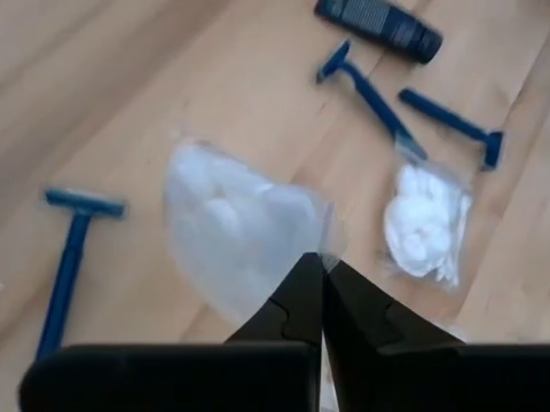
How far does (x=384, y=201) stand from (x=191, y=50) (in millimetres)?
176

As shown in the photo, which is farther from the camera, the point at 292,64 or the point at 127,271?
the point at 292,64

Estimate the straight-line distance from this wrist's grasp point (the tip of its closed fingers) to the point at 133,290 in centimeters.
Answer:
14.6

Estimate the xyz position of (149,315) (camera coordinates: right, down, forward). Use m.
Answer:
(-0.073, 0.064, 0.218)

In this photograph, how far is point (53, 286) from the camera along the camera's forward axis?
0.663 feet

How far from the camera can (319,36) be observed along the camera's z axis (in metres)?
0.283

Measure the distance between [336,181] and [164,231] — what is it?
0.126m

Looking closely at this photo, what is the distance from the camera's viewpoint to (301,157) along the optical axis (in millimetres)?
266

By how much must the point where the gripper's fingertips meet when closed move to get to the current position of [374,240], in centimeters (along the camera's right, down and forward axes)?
(6.2, 0.7, 17.1)

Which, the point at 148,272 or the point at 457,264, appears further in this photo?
the point at 457,264

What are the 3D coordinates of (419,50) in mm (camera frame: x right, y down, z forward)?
(116, -124, 291)

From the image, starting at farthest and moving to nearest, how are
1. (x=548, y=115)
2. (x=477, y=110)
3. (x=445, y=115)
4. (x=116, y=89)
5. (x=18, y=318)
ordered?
(x=548, y=115) → (x=477, y=110) → (x=445, y=115) → (x=116, y=89) → (x=18, y=318)

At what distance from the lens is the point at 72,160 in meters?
0.212

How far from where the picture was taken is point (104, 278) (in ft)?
0.694

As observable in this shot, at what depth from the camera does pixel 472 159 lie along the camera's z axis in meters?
0.329

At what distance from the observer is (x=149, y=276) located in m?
0.220

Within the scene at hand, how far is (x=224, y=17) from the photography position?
256mm

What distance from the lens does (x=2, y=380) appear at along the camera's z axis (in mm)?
189

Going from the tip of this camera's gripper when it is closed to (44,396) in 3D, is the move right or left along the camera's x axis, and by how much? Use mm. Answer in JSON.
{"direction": "left", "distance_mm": 36}

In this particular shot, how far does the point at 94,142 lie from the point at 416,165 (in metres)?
0.229

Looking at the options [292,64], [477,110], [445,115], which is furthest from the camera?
[477,110]

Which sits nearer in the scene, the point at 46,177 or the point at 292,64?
the point at 46,177

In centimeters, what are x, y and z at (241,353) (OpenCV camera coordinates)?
(-0.3, 1.4, 3.5)

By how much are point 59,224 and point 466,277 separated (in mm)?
307

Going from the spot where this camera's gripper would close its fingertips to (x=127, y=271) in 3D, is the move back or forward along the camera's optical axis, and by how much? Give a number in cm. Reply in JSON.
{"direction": "forward", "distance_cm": 10.7}

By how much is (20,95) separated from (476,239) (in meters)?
0.349

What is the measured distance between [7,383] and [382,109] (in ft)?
0.945
